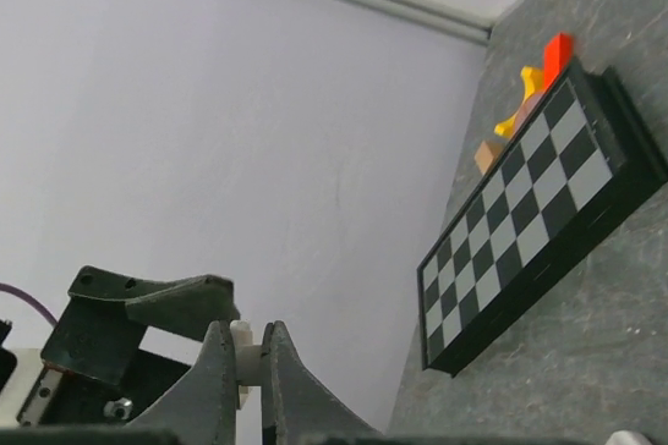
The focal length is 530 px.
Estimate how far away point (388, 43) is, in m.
0.83
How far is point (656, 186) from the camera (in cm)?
38.0
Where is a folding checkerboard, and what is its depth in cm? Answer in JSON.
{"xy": [579, 169], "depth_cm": 42.1}
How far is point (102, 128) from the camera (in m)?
0.80
